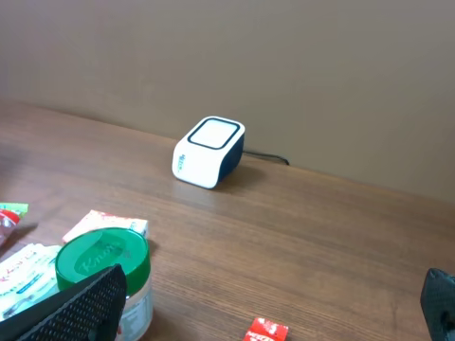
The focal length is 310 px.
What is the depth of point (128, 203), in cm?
45.2
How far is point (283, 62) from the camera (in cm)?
57.6
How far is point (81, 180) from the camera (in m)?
0.488
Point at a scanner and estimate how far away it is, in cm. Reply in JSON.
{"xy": [209, 151], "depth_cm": 51.2}
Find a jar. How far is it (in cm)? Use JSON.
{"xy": [97, 248], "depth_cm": 24.4}
